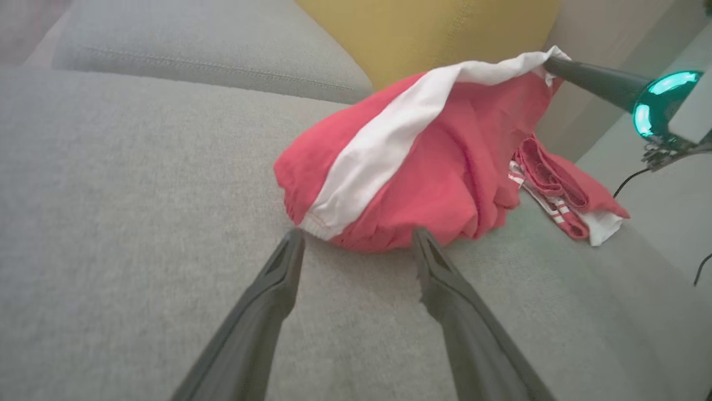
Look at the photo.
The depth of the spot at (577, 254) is 283mm.
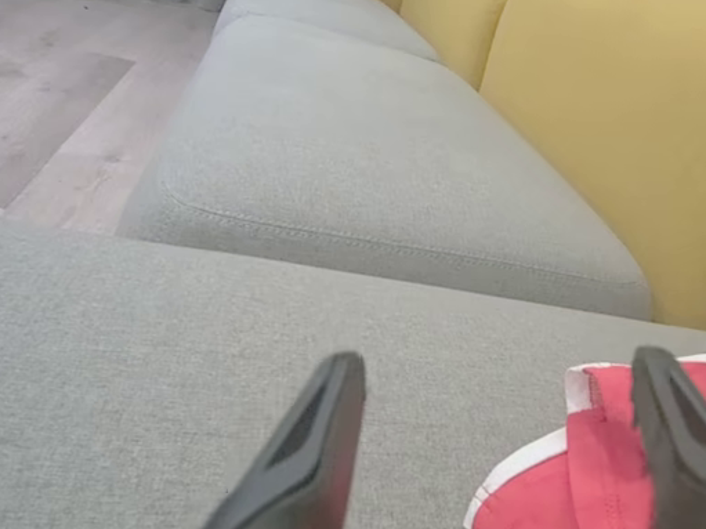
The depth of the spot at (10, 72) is 1965mm.
